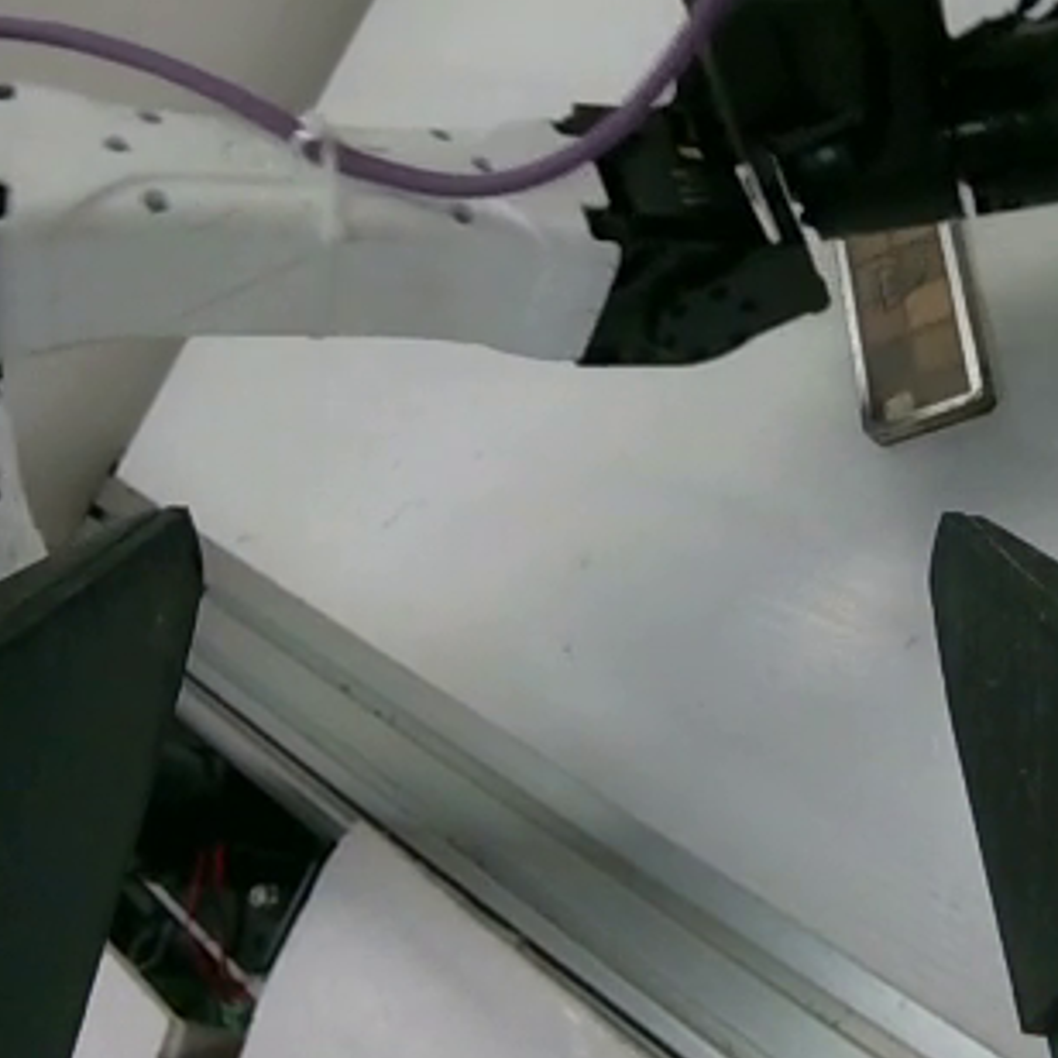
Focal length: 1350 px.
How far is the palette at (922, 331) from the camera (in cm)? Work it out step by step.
Physical size ≈ 5.4 cm
Opposite edges: (850, 344), (979, 321)
Size in pixels = sqrt((979 - 850)^2 + (344 - 321)^2) = 131 px
Distance from the camera = focal length * physical size / size in pixels = 1350 * 5.4 / 131 = 55.6 cm
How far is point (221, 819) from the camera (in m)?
0.66
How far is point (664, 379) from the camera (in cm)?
62.2
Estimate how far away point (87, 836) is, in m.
0.12
